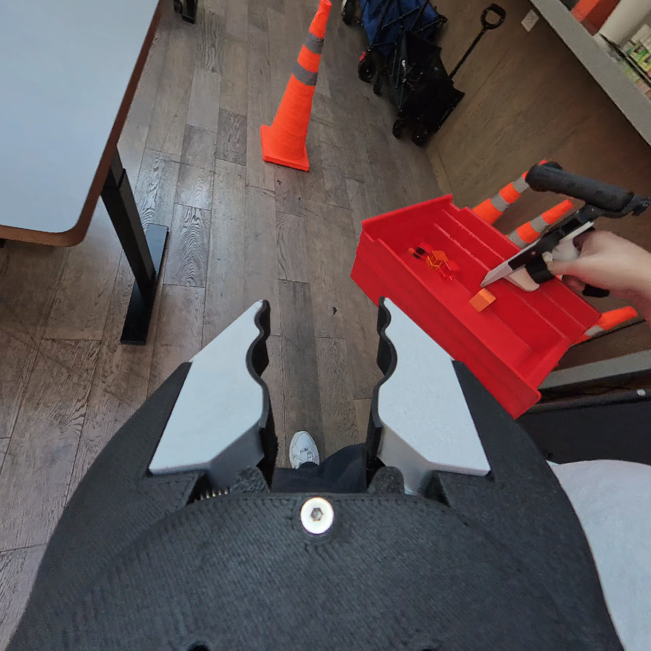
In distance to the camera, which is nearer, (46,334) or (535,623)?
(535,623)

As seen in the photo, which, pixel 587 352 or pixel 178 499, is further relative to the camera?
pixel 587 352

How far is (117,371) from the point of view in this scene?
3.194 feet

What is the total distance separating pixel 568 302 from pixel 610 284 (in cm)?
5.8

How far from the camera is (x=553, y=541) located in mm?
50

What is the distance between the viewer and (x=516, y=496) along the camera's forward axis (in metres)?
0.056

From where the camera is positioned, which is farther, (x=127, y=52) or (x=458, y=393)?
(x=127, y=52)

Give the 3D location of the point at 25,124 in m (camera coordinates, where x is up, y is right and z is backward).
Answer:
(0.305, -0.456, -0.415)

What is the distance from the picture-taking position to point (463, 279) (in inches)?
19.22

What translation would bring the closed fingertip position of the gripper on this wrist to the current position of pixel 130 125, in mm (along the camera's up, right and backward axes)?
(1014, -1003, -1250)

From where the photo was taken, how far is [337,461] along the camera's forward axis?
538mm

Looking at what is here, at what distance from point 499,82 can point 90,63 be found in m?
2.433

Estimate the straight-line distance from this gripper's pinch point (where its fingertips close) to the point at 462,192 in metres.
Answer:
2.456

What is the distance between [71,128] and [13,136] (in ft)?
0.244

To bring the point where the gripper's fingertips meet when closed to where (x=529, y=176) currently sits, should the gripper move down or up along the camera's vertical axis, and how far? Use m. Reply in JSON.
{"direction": "up", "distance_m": 0.186}

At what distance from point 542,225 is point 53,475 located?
225.4cm

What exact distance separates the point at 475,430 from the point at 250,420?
58 millimetres

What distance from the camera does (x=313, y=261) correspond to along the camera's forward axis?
1500 millimetres

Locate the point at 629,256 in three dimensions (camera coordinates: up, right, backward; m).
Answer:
(0.081, 0.359, -0.322)

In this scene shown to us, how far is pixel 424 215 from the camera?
1.475 ft

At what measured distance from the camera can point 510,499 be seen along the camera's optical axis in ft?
0.182

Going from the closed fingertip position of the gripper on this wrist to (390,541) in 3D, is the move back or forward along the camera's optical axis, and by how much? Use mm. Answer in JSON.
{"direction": "back", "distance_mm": 106}

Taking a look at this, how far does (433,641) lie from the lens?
38mm

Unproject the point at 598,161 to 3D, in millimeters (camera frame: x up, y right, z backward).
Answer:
(815, 1359, -1361)

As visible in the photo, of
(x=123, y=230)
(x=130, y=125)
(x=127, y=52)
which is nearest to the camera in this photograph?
(x=127, y=52)

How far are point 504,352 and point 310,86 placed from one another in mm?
1658

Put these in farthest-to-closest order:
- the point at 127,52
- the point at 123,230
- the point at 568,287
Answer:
the point at 123,230
the point at 127,52
the point at 568,287
